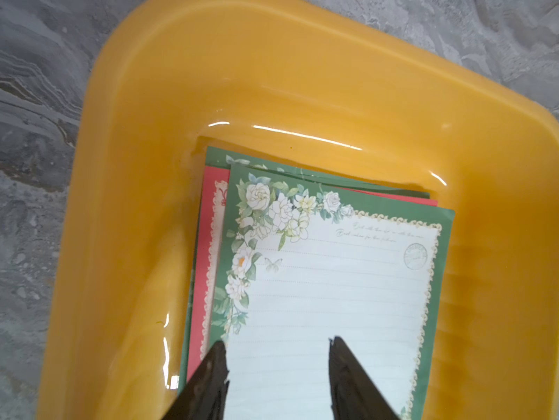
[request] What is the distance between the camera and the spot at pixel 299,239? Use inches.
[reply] Approximately 5.9 inches
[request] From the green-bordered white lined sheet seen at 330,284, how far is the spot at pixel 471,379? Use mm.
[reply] Approximately 116 millimetres
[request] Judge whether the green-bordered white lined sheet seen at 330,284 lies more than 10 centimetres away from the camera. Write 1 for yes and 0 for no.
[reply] 1
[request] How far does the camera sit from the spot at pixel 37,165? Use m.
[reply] Approximately 0.120 metres
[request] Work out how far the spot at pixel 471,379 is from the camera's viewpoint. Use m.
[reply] Approximately 0.159 metres
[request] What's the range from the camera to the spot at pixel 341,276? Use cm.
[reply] Approximately 15.9 centimetres
